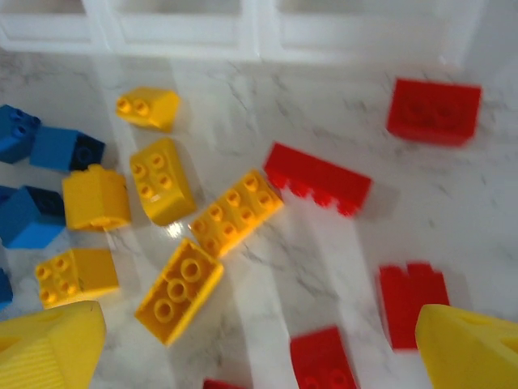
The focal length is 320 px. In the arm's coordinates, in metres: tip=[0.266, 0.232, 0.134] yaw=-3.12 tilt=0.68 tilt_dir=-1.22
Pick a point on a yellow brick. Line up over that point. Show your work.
Yellow brick: pixel (188, 279)
Spot straight below the gripper: (309, 290)
Offset right in the picture ≈ -0.075 m
Offset up in the picture ≈ 0.007 m
Picture right, in the arm's axes = (cos(yaw), sin(yaw)) = (cos(-3.12), sin(-3.12)) = (-1.000, -0.022)
Picture up, in the arm's axes = (-sin(yaw), cos(yaw)) = (0.022, -1.000)
Move = offset right × picture right + offset up × picture up = -0.075 × (-1.000, -0.022) + 0.007 × (0.022, -1.000) = (0.075, -0.005) m
New position = tip + move = (0.266, 0.232) + (0.075, -0.005) = (0.341, 0.227) m
Length of the move = √(0.075² + (-0.005)²) = 0.075 m
Already lined up (within 0.02 m)? 0.075 ≥ 0.02, so no
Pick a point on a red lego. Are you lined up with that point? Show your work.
Red lego: pixel (308, 174)
Spot straight below the gripper: (309, 290)
Offset right in the picture ≈ 0.006 m
Offset up in the picture ≈ 0.069 m
Picture right, in the arm's axes = (cos(yaw), sin(yaw)) = (cos(-3.12), sin(-3.12)) = (-1.000, -0.022)
Picture up, in the arm's axes = (-sin(yaw), cos(yaw)) = (0.022, -1.000)
Move = offset right × picture right + offset up × picture up = 0.006 × (-1.000, -0.022) + 0.069 × (0.022, -1.000) = (-0.004, -0.069) m
New position = tip + move = (0.266, 0.232) + (-0.004, -0.069) = (0.262, 0.163) m
Length of the move = √((-0.004)² + (-0.069)²) = 0.069 m
Lined up (within 0.02 m)? 0.069 ≥ 0.02, so no
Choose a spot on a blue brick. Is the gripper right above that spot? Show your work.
Blue brick: pixel (33, 212)
Spot straight below the gripper: (309, 290)
Offset right in the picture ≈ -0.198 m
Offset up in the picture ≈ 0.053 m
Picture right, in the arm's axes = (cos(yaw), sin(yaw)) = (cos(-3.12), sin(-3.12)) = (-1.000, -0.022)
Picture up, in the arm's axes = (-sin(yaw), cos(yaw)) = (0.022, -1.000)
Move = offset right × picture right + offset up × picture up = -0.198 × (-1.000, -0.022) + 0.053 × (0.022, -1.000) = (0.199, -0.049) m
New position = tip + move = (0.266, 0.232) + (0.199, -0.049) = (0.465, 0.183) m
Length of the move = √(0.199² + (-0.049)²) = 0.205 m
Lined up (within 0.02 m)? 0.205 ≥ 0.02, so no
